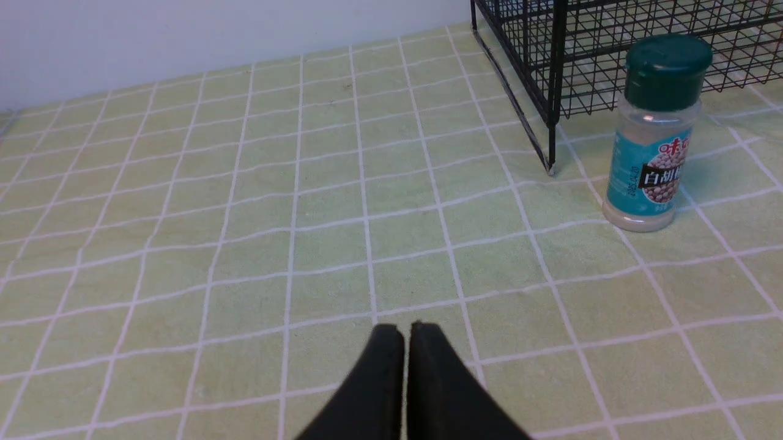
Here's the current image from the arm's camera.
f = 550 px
How big is the shaker at pixel (654,134) along its longest side in inches? Number only. 4.2
what is distance of the shaker at pixel (654,134) to the camera
In inches, please. Number only. 11.0
